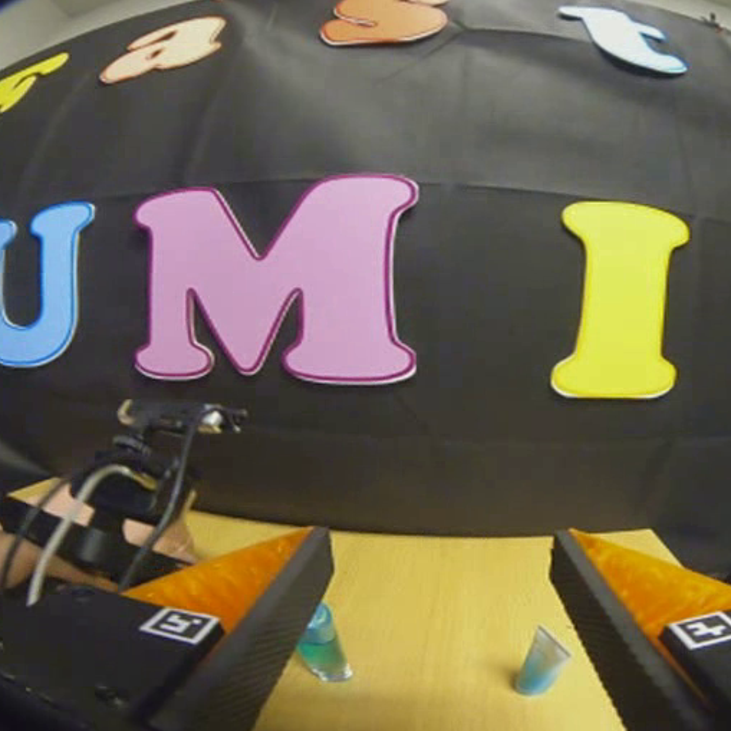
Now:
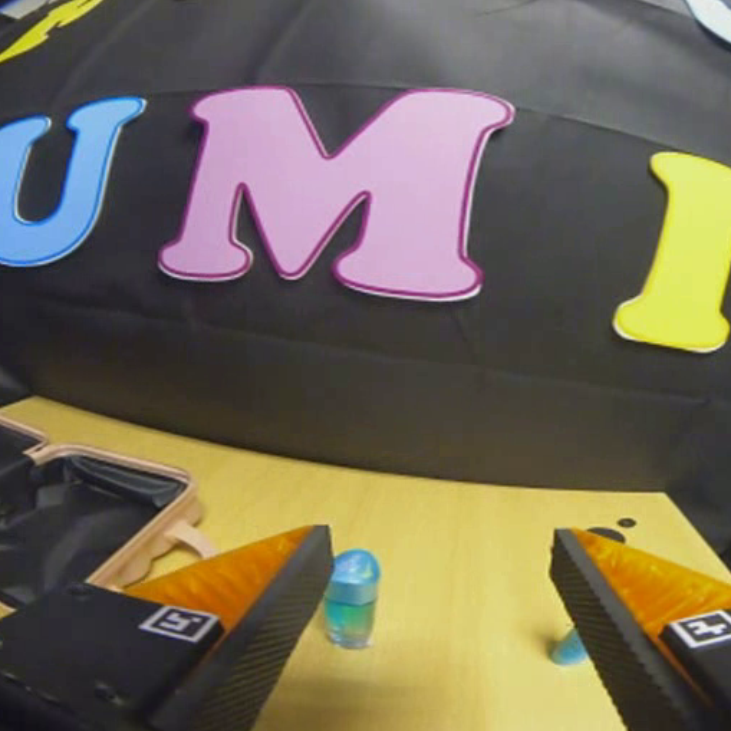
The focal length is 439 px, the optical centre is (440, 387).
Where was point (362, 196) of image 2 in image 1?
[295, 293]
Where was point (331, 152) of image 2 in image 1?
[260, 253]
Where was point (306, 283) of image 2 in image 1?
[263, 377]
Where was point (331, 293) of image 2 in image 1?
[285, 384]
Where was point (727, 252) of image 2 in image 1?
[657, 294]
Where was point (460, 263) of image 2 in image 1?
[393, 347]
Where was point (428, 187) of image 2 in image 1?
[352, 277]
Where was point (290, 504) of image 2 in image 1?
hidden
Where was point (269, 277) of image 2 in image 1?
[230, 374]
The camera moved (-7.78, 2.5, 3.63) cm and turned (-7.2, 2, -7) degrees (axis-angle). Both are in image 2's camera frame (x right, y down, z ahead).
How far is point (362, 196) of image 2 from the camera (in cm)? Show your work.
In image 1: (295, 293)
Lens distortion: too large to triangulate
Depth by eye ≈ 39.5 cm
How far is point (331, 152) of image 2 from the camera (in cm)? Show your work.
In image 1: (260, 253)
Lens distortion: too large to triangulate
Depth by eye ≈ 37.1 cm
